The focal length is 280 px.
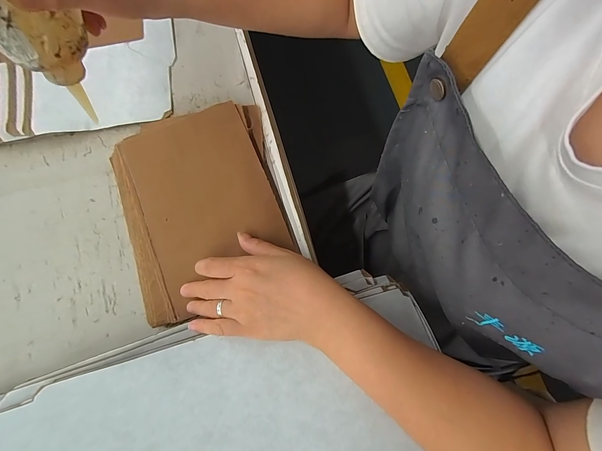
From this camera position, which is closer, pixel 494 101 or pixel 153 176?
pixel 494 101

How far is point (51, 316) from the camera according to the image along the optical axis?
0.30 metres

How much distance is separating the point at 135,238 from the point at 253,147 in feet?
0.52

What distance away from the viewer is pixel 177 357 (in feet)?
0.82

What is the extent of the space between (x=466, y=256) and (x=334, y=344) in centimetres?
11.0

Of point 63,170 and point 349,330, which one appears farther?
point 63,170

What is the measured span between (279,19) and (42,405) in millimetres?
420

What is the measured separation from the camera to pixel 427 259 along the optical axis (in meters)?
0.23

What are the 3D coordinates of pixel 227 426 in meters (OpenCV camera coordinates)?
(-0.061, 0.168, 0.238)

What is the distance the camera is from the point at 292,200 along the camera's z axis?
0.32 metres

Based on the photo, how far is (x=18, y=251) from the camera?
31.4 centimetres

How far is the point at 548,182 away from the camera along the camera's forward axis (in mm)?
162

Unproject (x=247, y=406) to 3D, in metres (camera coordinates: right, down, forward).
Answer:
(-0.045, 0.153, 0.241)

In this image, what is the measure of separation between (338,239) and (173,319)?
26.8cm

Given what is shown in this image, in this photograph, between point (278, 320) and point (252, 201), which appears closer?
point (278, 320)

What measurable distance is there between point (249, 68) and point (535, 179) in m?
0.31

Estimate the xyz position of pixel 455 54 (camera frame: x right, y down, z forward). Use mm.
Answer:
(100, -111, 184)

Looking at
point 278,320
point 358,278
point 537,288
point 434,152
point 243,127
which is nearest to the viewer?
point 537,288

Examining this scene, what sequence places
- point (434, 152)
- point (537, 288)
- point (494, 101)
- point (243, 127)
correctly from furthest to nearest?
point (243, 127) > point (434, 152) > point (494, 101) > point (537, 288)

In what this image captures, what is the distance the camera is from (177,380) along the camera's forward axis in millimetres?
247

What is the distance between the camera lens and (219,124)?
317 millimetres

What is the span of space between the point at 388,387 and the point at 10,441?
12.21 inches

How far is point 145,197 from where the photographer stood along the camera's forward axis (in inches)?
12.10
